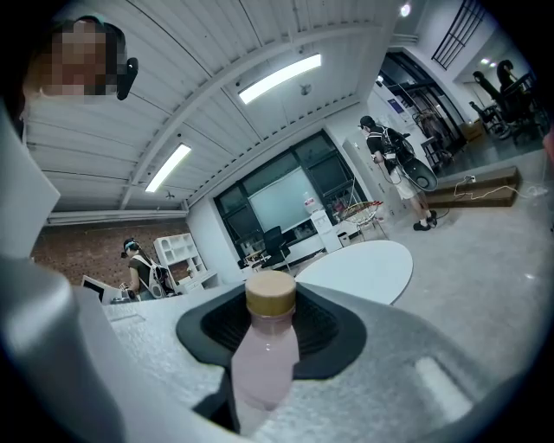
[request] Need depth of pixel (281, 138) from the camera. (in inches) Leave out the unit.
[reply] 107.2
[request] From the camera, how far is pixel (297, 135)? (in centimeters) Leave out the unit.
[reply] 274.0
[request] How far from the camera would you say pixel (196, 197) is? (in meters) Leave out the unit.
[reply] 3.399
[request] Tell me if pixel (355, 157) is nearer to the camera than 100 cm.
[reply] No.
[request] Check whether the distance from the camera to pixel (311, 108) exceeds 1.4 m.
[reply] Yes.
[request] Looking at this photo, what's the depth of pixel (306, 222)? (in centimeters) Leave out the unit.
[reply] 309.7
